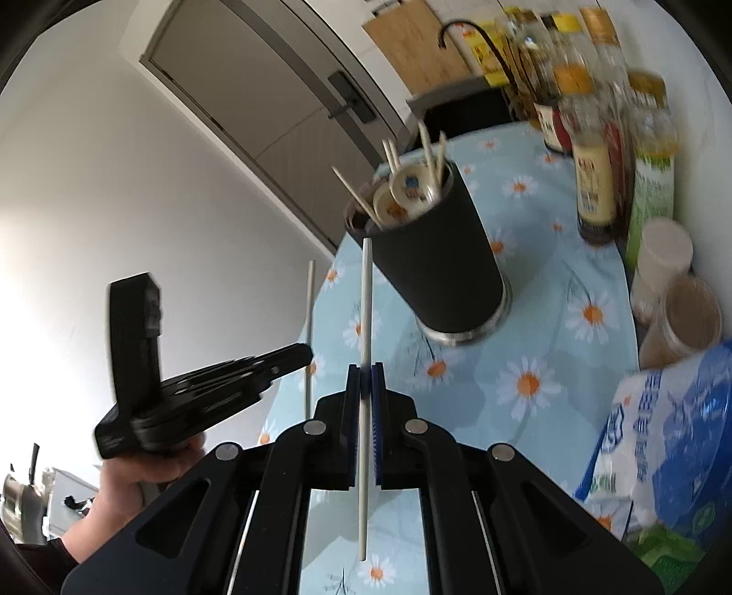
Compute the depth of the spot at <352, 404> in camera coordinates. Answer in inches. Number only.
3.8
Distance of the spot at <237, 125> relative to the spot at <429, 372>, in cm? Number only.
156.9
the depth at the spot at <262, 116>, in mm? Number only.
1131
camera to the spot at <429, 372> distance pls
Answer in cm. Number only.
29.2
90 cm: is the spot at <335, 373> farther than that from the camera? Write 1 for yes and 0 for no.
0
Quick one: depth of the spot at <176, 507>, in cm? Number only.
4.5
